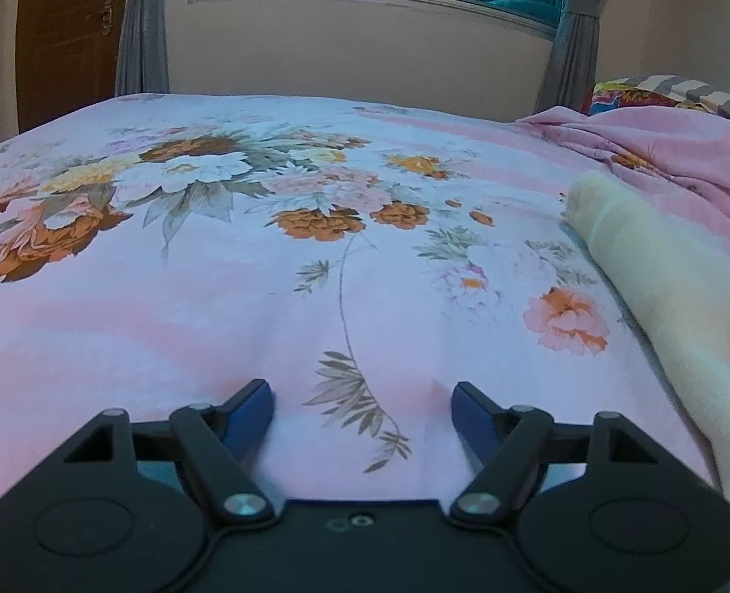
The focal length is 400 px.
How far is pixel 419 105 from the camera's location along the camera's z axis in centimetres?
152.8

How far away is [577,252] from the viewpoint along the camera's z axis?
274 mm

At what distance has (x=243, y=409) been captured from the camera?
0.110 metres

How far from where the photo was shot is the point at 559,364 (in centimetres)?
16.6

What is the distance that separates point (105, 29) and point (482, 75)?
177.4cm

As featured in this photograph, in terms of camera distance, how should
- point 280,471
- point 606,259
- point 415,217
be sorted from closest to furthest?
1. point 280,471
2. point 606,259
3. point 415,217

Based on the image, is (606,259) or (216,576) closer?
(216,576)

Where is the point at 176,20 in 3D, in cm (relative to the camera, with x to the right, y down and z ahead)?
(-83.8, -123.1, 129.9)

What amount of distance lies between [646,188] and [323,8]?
1.434 meters

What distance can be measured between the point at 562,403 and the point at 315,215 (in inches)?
7.82

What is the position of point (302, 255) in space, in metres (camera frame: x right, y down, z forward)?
(-0.036, -0.023, 0.222)

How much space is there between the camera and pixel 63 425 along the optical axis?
10.7 cm

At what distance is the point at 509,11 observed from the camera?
1.313 metres

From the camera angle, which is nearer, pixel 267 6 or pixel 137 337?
pixel 137 337

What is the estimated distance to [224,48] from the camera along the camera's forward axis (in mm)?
1389

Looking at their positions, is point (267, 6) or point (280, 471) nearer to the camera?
point (280, 471)

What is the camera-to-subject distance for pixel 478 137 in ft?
2.066

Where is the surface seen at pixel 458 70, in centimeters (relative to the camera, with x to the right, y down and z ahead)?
(39.5, -95.2, 144.4)

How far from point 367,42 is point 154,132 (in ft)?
4.090

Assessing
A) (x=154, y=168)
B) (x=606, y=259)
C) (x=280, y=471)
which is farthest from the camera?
(x=154, y=168)

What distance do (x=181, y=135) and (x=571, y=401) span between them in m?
0.541

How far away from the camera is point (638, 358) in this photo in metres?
0.176

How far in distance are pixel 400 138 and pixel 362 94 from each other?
116.1 centimetres
